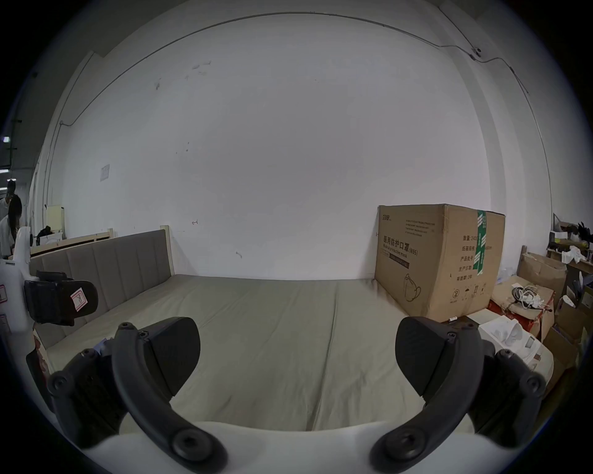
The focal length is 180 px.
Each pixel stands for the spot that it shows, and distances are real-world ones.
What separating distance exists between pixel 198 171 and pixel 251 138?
43.9 centimetres

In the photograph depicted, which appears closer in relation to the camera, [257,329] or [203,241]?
[257,329]

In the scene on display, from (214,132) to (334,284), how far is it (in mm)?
1316

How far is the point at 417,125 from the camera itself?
3.048ft

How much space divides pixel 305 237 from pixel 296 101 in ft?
3.06

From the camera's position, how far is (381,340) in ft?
1.67

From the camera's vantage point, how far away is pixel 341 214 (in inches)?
42.29

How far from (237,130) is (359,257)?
1.20 metres

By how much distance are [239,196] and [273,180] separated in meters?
0.25

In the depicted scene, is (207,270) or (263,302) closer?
(263,302)

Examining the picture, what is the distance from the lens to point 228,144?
40.43 inches

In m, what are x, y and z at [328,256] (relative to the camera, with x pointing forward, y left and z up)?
(1.116, -0.209, -0.124)

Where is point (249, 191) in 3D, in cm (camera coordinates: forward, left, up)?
(107.1, 30.3, 29.4)

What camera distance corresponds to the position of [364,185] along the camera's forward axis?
1.04 metres

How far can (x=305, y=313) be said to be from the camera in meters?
0.73

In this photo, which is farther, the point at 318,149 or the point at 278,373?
the point at 318,149

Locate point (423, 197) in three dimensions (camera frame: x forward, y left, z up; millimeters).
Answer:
(1018, -903, 284)

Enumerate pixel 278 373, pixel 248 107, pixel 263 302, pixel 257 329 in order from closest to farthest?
pixel 278 373 → pixel 257 329 → pixel 263 302 → pixel 248 107

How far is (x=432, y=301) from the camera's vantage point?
52.0cm

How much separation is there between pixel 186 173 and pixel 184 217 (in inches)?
12.82

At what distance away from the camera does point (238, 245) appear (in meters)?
1.12

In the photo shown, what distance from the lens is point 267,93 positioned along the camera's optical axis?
95.7 centimetres

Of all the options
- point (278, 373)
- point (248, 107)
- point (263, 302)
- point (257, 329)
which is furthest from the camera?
point (248, 107)
